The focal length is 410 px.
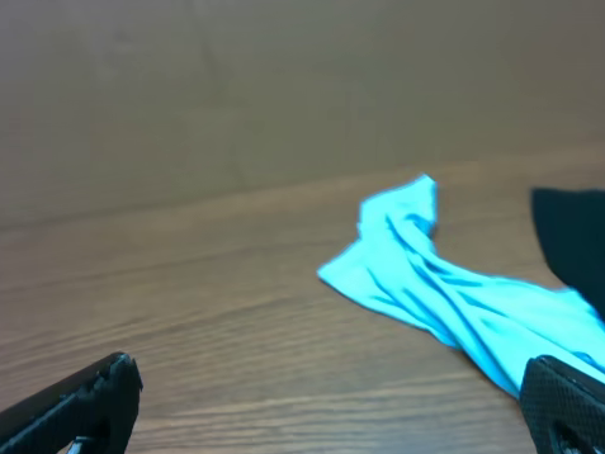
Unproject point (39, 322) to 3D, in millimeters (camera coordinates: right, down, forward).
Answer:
(-295, 108, 481)

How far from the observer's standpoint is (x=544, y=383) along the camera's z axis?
0.272 feet

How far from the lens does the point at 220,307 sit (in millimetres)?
445

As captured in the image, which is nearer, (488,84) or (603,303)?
(603,303)

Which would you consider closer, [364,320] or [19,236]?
[364,320]

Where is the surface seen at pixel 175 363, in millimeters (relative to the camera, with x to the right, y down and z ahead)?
(-117, 127, 392)

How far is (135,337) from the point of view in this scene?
1.411 ft

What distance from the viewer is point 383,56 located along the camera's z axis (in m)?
0.542

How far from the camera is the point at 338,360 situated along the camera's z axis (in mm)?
358

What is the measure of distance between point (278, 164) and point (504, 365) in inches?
16.96

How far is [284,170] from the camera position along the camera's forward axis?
2.092 feet

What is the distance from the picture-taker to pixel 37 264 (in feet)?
1.933

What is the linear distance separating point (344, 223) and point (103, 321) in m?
0.299

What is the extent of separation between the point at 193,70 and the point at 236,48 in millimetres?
65

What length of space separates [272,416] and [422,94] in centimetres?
46.0

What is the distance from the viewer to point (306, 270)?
468 mm

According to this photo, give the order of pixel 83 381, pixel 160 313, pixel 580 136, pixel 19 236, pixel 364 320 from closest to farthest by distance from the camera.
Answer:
pixel 83 381 → pixel 364 320 → pixel 160 313 → pixel 580 136 → pixel 19 236

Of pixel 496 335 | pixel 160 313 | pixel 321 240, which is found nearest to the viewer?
pixel 496 335

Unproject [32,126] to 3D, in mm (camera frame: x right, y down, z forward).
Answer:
(-376, -141, 595)

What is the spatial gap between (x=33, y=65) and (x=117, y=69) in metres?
0.103

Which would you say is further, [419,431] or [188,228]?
[188,228]

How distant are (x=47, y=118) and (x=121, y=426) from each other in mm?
618

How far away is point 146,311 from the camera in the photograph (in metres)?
0.463
